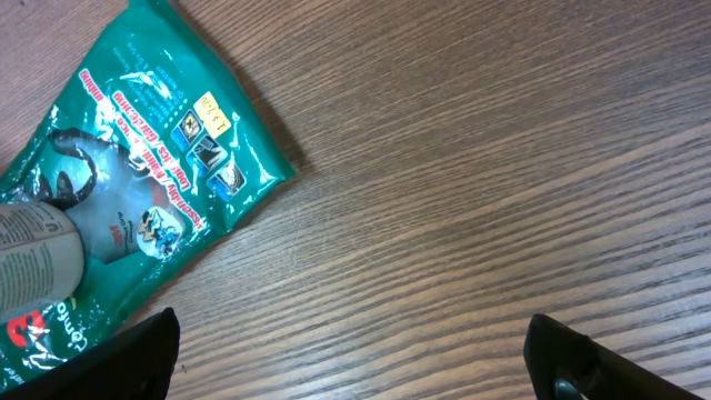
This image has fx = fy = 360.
Going by the picture, should the green pouch be shifted right or left to make it less off-centre? Answer: right
Would lifting the green pouch straight up in the picture leave it on the right side of the image? Answer: no
